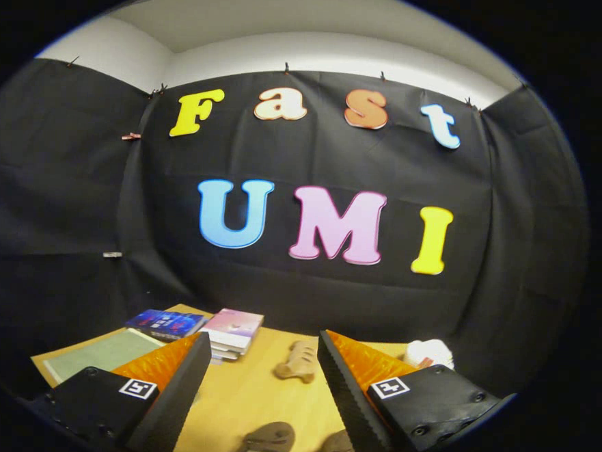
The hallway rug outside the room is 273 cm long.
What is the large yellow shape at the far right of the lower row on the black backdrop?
The letter I
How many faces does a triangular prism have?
Five faces
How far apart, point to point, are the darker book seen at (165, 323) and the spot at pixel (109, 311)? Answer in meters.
Around 0.536 m.
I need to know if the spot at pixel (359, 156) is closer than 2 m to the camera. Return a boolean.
True
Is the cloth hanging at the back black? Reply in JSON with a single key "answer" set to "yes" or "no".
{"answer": "yes"}
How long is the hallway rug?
The hallway rug is 273 cm long.
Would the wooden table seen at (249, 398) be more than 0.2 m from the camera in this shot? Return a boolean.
True
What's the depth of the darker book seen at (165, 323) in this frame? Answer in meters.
Around 0.596 m.
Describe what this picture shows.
A fisheye view past two orange-and-black gripper fingers shows a light wooden table with books and small objects on it, in front of a black cloth backdrop decorated with colourful letters.
